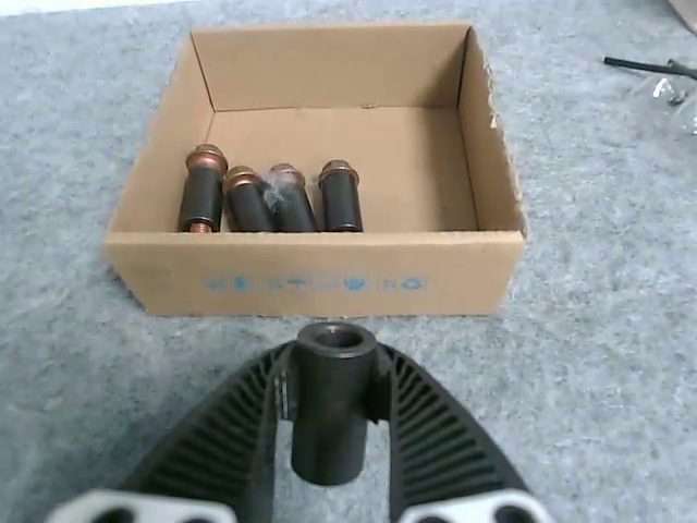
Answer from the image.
[INFO] depth at the spot at pixel (457, 276) (millimeters): 184
[INFO] which farther the black sleeve at (329, 418) vs the cardboard box at (317, 278): cardboard box
[INFO] the spot at pixel (134, 493) camera distance (millimeters): 73
[INFO] the spot at pixel (441, 106) → the black sleeve at (329, 418) length (millimeters): 227
[INFO] distance camera to the spot at pixel (244, 506) (millimeters): 77
[INFO] estimated depth of the spot at pixel (441, 106) (millimeters): 294
[INFO] est. distance the spot at pixel (457, 276) to the cardboard box at (317, 278) (millimeters): 53
